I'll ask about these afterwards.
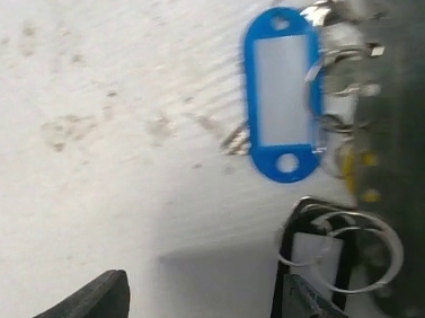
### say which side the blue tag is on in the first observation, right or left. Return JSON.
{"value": "right"}

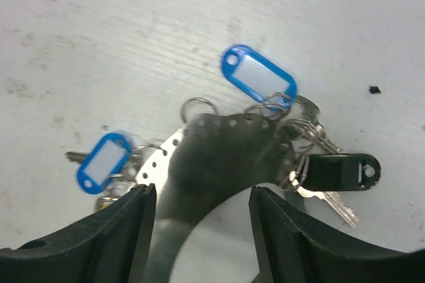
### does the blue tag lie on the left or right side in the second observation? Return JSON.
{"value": "left"}

